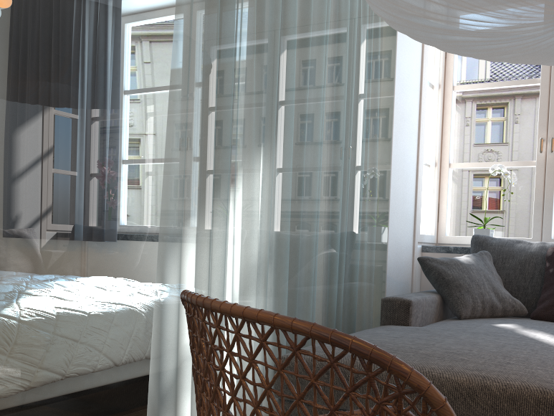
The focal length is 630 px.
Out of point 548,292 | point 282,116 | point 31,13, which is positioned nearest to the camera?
point 31,13

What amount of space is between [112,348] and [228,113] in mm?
913

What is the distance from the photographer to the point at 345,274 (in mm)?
3103

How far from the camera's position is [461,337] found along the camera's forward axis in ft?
8.06

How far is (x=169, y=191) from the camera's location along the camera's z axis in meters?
1.97

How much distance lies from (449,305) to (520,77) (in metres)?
60.7

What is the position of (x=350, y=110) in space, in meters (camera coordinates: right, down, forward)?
(0.36, -0.47, 3.13)

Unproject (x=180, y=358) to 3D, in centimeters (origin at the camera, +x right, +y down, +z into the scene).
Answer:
(-31, 48, 201)

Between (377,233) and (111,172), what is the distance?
77.9 inches

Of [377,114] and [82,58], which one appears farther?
[377,114]

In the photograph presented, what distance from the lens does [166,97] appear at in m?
1.97

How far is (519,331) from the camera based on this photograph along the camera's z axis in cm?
270

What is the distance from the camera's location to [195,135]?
6.83 ft

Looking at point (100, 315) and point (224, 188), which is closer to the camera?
point (100, 315)

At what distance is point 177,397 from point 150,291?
1.23 feet

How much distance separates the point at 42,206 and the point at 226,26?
987mm

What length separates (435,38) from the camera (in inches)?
83.3

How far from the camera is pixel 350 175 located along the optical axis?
10.3 feet

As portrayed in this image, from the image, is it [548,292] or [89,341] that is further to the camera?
[548,292]

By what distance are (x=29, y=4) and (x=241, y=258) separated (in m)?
1.10

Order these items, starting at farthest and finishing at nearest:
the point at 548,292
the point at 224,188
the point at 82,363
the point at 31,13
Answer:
the point at 548,292
the point at 224,188
the point at 82,363
the point at 31,13

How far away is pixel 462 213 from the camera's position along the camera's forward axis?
2417 inches

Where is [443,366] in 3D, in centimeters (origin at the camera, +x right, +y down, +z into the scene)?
(52, 49, 193)
